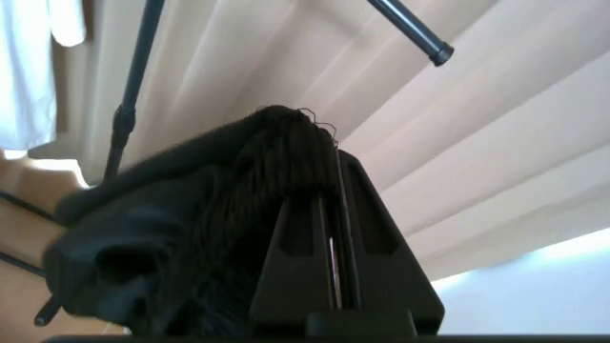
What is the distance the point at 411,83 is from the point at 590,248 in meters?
0.632

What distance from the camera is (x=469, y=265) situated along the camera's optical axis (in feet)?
3.252

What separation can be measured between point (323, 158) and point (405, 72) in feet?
1.894

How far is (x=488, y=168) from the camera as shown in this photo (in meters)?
0.726

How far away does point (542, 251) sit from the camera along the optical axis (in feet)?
2.813

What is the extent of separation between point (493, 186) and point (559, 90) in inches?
10.60

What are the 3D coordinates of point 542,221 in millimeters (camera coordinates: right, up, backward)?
(606, -119, -790)

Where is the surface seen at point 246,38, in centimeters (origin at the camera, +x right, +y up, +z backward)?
(-12.5, 29.6, -67.9)

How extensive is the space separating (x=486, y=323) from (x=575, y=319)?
217 millimetres

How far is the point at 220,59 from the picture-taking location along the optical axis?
71.2 cm

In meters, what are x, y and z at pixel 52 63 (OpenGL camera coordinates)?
(-0.594, 0.264, -0.734)

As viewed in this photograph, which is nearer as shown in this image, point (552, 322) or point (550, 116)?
point (550, 116)

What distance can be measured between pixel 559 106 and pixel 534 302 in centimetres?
52.7

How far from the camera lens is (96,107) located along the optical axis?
34.24 inches

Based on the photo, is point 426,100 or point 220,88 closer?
point 426,100

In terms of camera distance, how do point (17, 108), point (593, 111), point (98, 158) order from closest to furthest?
point (593, 111) < point (17, 108) < point (98, 158)

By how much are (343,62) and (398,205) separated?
0.452 m

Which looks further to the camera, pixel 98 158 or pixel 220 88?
pixel 98 158

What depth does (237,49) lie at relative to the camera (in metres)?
0.702

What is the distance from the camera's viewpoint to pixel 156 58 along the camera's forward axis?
29.10 inches

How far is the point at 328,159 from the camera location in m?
0.113

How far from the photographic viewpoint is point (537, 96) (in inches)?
22.82

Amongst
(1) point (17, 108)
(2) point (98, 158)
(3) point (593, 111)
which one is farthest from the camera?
(2) point (98, 158)
